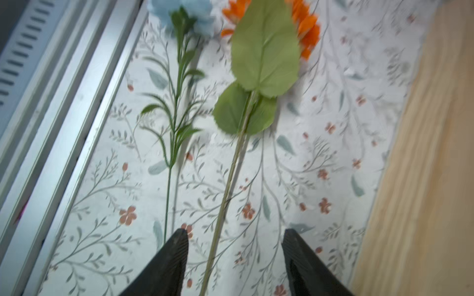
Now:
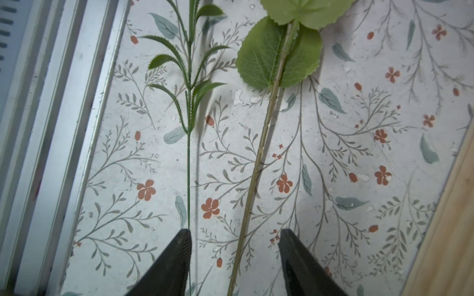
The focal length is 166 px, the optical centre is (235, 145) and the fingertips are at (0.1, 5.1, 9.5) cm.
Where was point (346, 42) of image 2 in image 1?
[297, 102]
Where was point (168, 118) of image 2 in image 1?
[154, 153]
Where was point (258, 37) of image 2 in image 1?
[230, 96]
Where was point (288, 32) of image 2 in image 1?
[251, 97]
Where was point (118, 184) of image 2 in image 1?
[102, 209]
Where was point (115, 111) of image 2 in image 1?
[106, 144]
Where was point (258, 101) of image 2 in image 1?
[229, 142]
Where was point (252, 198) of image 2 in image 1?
[221, 223]
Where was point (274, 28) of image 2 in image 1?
[243, 91]
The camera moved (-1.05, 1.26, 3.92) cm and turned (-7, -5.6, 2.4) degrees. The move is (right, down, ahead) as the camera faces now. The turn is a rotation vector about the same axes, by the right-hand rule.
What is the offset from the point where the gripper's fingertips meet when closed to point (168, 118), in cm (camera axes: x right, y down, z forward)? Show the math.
In image 1: (154, 153)
Lens distortion: small, but non-square pixels can throw off triangulation
Depth by eye ≈ 16.1 cm
Right of the camera ≈ -6.4 cm
Down from the camera ≈ -2.4 cm
Offset = (right, down, depth) − fingertips = (-6.4, -2.4, 16.1) − (0.1, 5.1, 9.5) = (-6.5, -7.5, 6.6) cm
Would the fingertips close on that exact spot? no
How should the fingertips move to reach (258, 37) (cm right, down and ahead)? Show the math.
In image 1: (230, 96)
Lens distortion: small, but non-square pixels can throw off triangulation
Depth by eye ≈ 14.5 cm
Right of the camera ≈ 2.0 cm
Down from the camera ≈ -8.8 cm
Offset = (right, down, depth) − fingertips = (2.0, -8.8, 14.5) − (0.1, 5.1, 9.5) = (1.9, -13.9, 5.0) cm
Would the fingertips close on that exact spot? no
